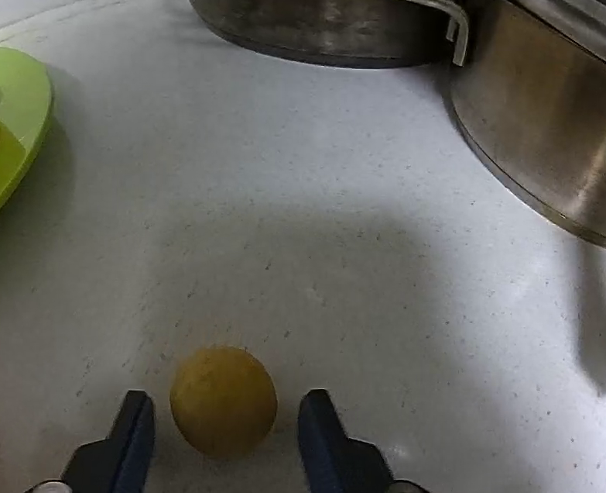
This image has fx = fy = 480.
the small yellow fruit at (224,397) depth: 10.6 centimeters
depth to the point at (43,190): 17.8 centimeters
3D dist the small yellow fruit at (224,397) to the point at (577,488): 11.4 centimeters
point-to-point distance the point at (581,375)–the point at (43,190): 22.1 centimeters
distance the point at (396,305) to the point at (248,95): 13.2 centimeters
